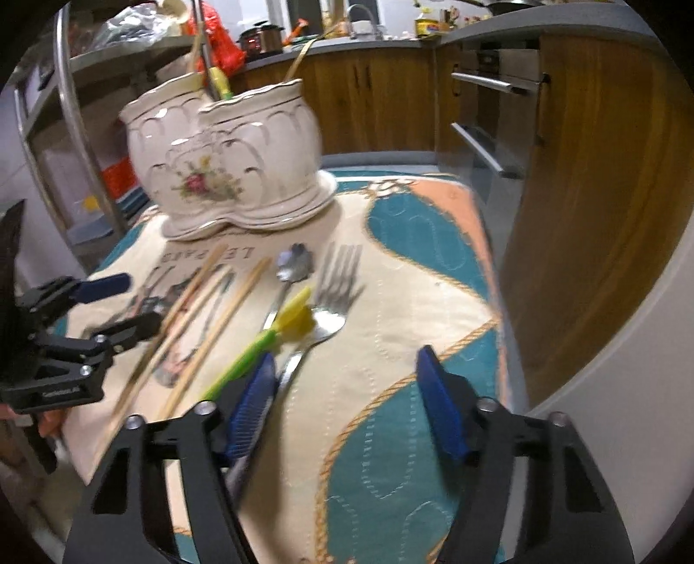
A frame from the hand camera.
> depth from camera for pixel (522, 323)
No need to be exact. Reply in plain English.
It's about 52 centimeters away.
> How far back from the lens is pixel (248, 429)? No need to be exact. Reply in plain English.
The depth is 8 centimeters.
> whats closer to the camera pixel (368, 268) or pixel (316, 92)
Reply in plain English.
Pixel (368, 268) is closer to the camera.
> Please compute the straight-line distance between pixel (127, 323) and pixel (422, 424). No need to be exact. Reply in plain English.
18 centimeters or so.
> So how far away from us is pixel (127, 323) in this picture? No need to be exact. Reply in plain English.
Its depth is about 12 centimeters.
